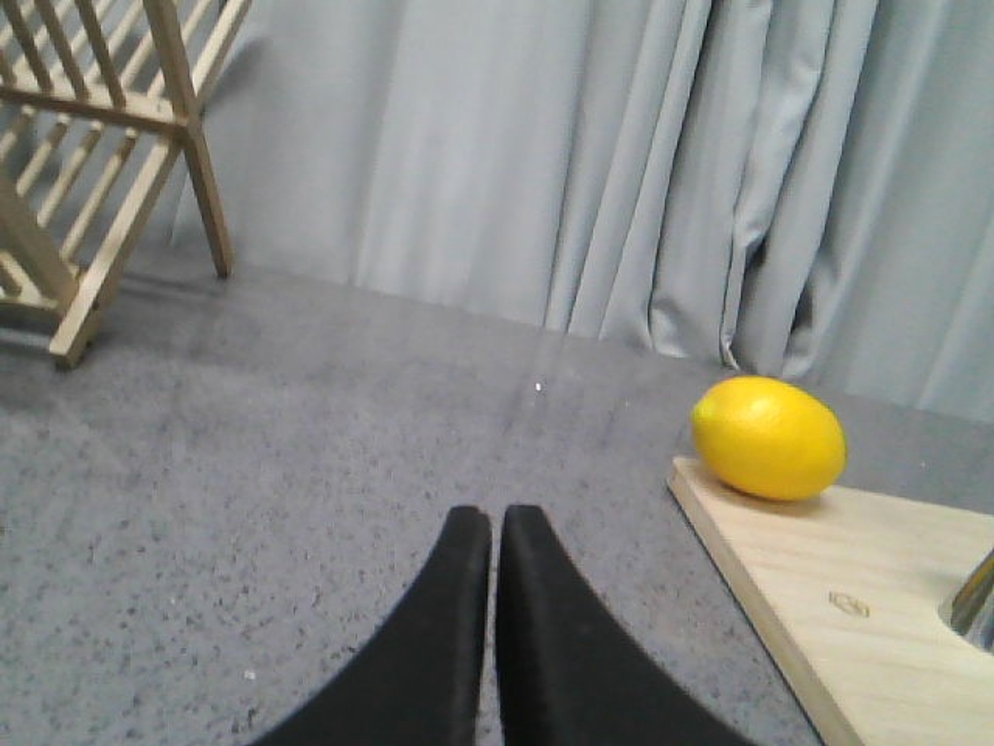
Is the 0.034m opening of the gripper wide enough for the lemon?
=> No.
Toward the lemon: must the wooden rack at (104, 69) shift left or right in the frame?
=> Right.
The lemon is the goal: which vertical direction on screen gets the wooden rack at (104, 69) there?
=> Down.
